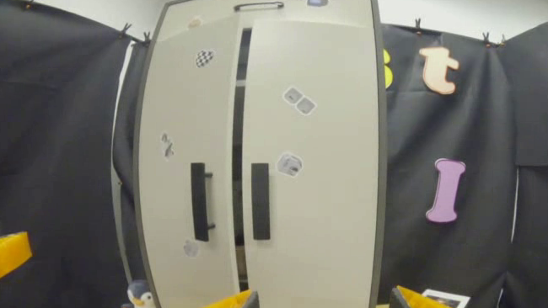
Prompt: Tell me the distance from the viewpoint to pixel (518, 224).
(1) 41.5 cm
(2) 75.4 cm
(3) 136.8 cm
Response: 2

Prompt: Distance from pixel (308, 72) to pixel (518, 224)?
(1) 10.7 cm
(2) 23.4 cm
(3) 51.1 cm
(4) 111.4 cm
Response: 4

Prompt: From pixel (378, 201), how far is pixel (467, 285)?
(1) 89.3 cm
(2) 190.7 cm
Response: 1

Prompt: Of pixel (467, 285) and pixel (378, 201), which one is farther from the camera?
(1) pixel (378, 201)
(2) pixel (467, 285)
Response: 2

Prompt: What's the depth to pixel (437, 46)?
(1) 57.1 cm
(2) 104.3 cm
Response: 2

Prompt: Depth order question: does pixel (148, 277) come after pixel (475, 18) going away from the camera?
(1) Yes
(2) No
Response: 2

Prompt: How far are pixel (437, 46) and pixel (475, 18) from each other?
(1) 100.5 cm
(2) 206.8 cm
(3) 48.8 cm
Response: 3

